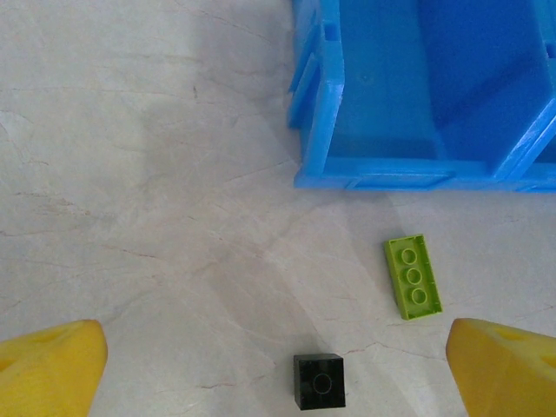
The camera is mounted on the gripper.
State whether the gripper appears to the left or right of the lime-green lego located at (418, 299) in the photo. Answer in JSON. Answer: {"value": "left"}
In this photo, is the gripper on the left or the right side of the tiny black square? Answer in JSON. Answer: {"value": "left"}
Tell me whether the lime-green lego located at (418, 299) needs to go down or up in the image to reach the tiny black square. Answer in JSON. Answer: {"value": "down"}
